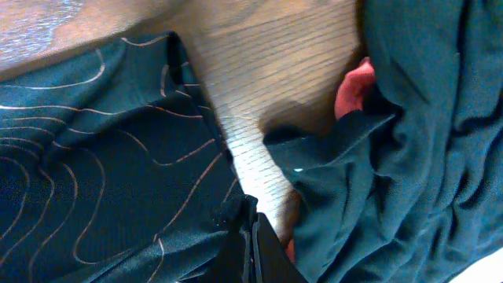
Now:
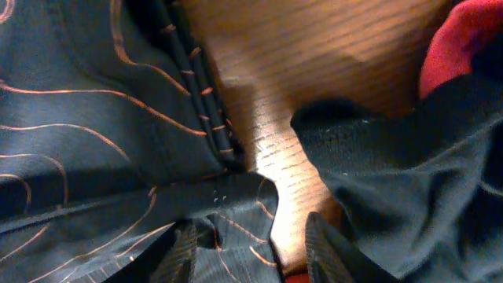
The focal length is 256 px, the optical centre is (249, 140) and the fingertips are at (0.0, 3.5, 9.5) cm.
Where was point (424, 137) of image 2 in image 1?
[335, 145]
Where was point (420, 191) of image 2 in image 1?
[340, 177]
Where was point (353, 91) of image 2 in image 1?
[298, 121]
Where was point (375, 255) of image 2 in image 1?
[320, 222]
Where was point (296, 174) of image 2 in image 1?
[269, 174]
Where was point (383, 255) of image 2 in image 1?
[325, 223]
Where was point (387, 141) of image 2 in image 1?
[316, 149]
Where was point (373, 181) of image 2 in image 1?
[314, 174]
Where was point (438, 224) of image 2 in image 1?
[353, 197]
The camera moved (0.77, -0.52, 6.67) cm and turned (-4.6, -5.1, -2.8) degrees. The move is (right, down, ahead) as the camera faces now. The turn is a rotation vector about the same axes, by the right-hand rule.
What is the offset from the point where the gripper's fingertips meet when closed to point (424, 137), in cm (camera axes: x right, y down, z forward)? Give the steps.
Match in image 1: (335, 145)
Lens distortion: small
Corrected for the turn = (335, 145) rotated by (4.6, 5.1, 2.8) degrees = (361, 129)
Shift in x = 361 - 424 = -63 px
Pixels from centre = 361 - 249 = 112 px
Depth = (focal length * move right - pixels from centre * move ahead) / shift = (256 * 0.77 - 112 * 6.67) / (-63) = (197.12 - 747.04) / (-63) = -549.92 / (-63) = 8.7 cm
Right of the camera = (x - centre x) * depth / focal length = (424 - 249) * 8.7 / 256 = 5.9 cm
Down from the camera = (y - centre y) * depth / focal length = (137 - 140) * 8.7 / 256 = -0.1 cm
From the fingertips = (right, down, depth) - fingertips = (5.9, -0.1, 8.7) - (0.0, 3.5, 9.5) = (5.9, -3.6, -0.8) cm
Would the fingertips close on that exact spot? no
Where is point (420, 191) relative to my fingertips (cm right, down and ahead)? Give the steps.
Match in image 1: (340, 177)
Lens distortion: small
Corrected for the turn = (340, 177) rotated by (4.6, 5.1, 2.8) degrees = (364, 162)
Shift in x = 364 - 420 = -56 px
Pixels from centre = 364 - 249 = 115 px
Depth = (focal length * move right - pixels from centre * move ahead) / shift = (256 * 0.77 - 115 * 6.67) / (-56) = (197.12 - 767.05) / (-56) = -569.93 / (-56) = 10.2 cm
Right of the camera = (x - centre x) * depth / focal length = (420 - 249) * 10.2 / 256 = 6.8 cm
Down from the camera = (y - centre y) * depth / focal length = (191 - 140) * 10.2 / 256 = 2.0 cm
From the fingertips = (right, down, depth) - fingertips = (6.8, 2.0, 10.2) - (0.0, 3.5, 9.5) = (6.8, -1.5, 0.7) cm
Would the fingertips close on that exact spot? no
